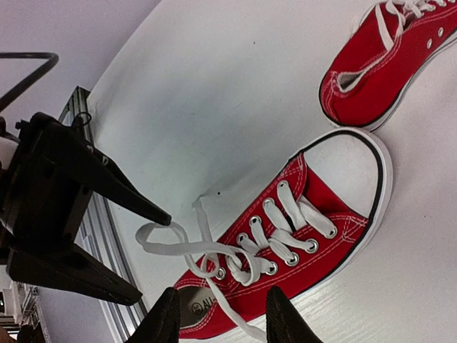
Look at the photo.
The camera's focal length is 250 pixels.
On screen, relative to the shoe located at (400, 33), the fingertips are lower.
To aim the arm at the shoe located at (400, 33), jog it 12.7 cm to the right and 12.1 cm up.
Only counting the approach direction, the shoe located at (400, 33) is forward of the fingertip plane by 9.7 cm.
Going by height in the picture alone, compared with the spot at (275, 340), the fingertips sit higher.
